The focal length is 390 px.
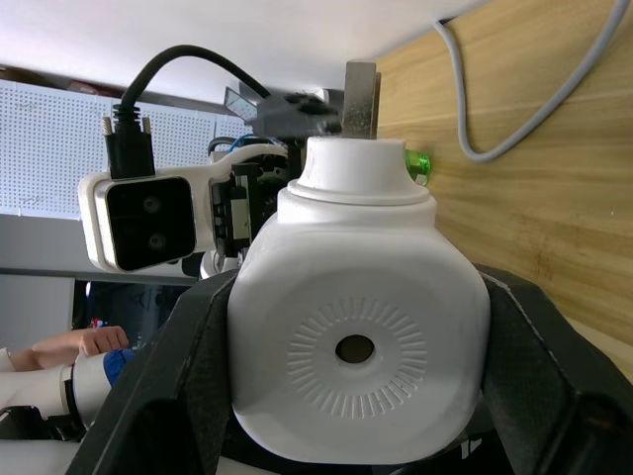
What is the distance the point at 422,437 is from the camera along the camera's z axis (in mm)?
87

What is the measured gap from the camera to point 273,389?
3.33 inches

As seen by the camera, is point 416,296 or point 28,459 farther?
point 28,459

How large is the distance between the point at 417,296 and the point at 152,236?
5.94 inches

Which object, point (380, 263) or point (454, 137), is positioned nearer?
point (380, 263)

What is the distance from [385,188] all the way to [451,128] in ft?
1.10

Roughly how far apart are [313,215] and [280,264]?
1.3 centimetres

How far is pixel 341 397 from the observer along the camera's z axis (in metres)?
0.09

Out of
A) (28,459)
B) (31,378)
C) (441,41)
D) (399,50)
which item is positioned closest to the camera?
(28,459)

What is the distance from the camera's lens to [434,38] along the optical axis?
1.383 feet

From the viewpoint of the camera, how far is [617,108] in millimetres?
229

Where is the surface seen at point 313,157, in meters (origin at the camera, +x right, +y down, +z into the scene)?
(-0.001, -0.017, 0.085)

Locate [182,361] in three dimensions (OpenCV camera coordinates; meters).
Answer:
(-0.021, 0.020, 0.062)

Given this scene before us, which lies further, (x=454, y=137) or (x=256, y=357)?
(x=454, y=137)

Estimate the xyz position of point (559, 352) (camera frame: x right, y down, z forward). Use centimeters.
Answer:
(3.9, 1.8, 6.1)

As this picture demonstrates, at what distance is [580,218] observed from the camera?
24.6 cm

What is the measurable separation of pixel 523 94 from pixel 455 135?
0.269ft

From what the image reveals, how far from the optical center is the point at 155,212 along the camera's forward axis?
189 millimetres

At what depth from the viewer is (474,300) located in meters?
0.08

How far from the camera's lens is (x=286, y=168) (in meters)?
0.22

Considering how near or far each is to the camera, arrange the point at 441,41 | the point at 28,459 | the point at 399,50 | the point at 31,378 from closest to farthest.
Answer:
the point at 28,459
the point at 31,378
the point at 441,41
the point at 399,50

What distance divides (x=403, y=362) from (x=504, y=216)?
0.26 m
